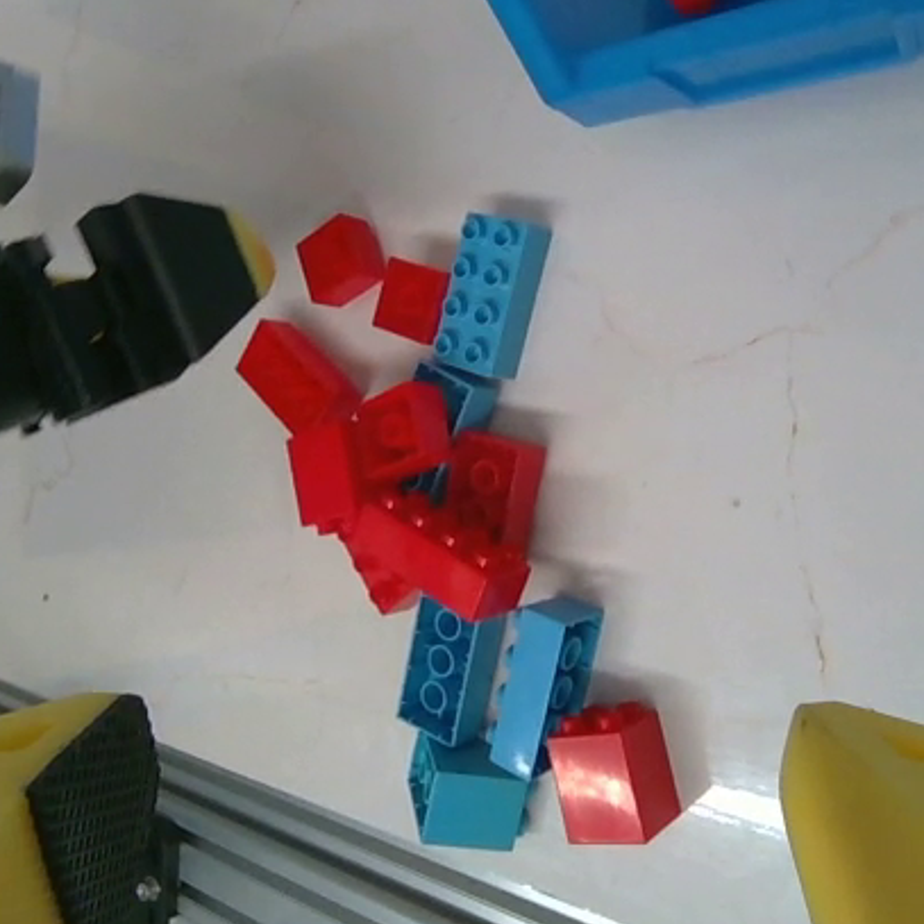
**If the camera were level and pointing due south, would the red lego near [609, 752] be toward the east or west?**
west

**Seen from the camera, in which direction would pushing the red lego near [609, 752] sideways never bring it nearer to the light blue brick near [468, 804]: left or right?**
right

